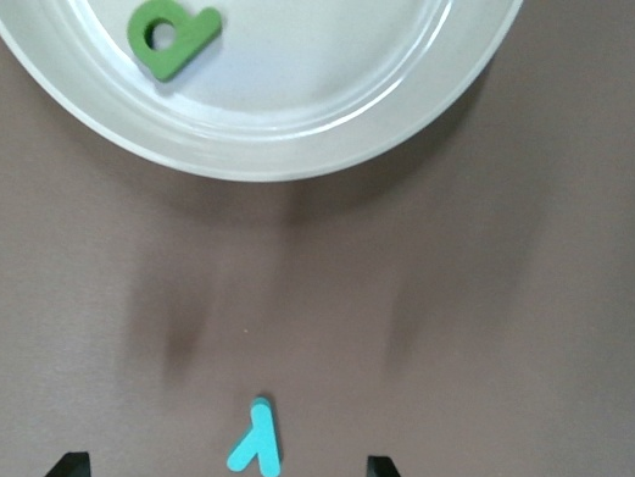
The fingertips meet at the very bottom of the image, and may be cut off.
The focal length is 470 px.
(1) By how much should the gripper move forward to bring its tips level with the beige plate at column 273, row 136?
Solution: 29 mm.
(2) Looking down from my wrist, is the beige plate at column 273, row 136 off to my left?
Solution: No.
(3) How far above or below the gripper's pointing line does the beige plate at column 273, row 136 sit in the in-hand camera?
Solution: Up by 118 mm.
